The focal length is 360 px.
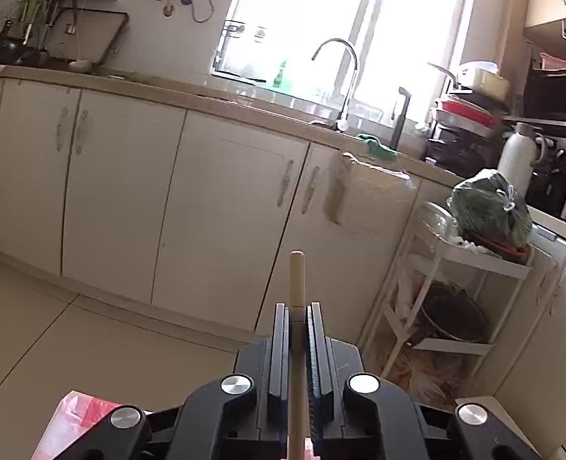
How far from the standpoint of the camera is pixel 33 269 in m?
1.103

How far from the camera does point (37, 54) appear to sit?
1.148 m

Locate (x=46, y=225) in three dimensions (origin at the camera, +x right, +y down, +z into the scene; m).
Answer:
(-0.830, -0.013, 1.047)

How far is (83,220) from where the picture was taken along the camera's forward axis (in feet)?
3.429

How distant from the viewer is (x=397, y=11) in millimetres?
1414

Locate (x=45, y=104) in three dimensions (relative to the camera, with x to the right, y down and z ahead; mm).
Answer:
(-776, -404, 914)

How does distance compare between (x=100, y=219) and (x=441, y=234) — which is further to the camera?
(x=100, y=219)

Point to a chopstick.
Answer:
[295, 426]

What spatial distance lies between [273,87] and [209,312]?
983 millimetres

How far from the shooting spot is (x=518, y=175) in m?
1.048

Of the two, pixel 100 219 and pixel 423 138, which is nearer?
pixel 100 219

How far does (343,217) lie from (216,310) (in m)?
0.535

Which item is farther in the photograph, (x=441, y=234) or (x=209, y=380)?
(x=209, y=380)

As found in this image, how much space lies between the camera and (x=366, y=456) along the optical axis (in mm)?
66

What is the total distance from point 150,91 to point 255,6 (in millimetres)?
812

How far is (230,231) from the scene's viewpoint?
3.506 feet

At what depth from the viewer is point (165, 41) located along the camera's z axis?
134.7 centimetres

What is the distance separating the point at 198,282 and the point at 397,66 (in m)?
1.300
